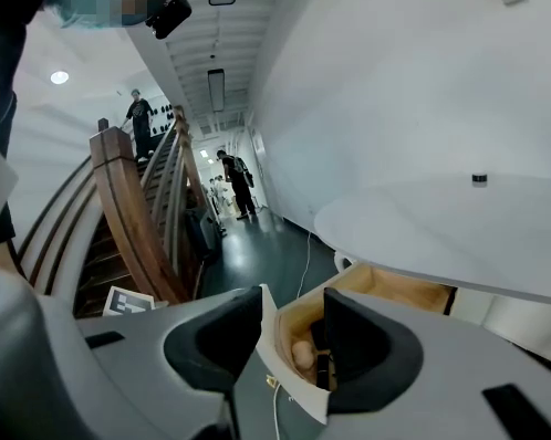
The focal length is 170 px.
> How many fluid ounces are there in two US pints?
There are 32 US fluid ounces in two US pints.
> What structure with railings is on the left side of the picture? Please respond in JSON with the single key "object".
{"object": "staircase"}
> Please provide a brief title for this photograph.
Gripper View of an Indoor Corridor
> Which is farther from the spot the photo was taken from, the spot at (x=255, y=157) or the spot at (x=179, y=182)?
It's the spot at (x=255, y=157).
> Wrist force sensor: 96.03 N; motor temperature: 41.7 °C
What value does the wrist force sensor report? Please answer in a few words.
96.03 N
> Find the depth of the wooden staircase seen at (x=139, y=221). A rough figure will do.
The camera is 0.7 m from the wooden staircase seen at (x=139, y=221).
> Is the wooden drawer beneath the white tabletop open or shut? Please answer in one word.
Open
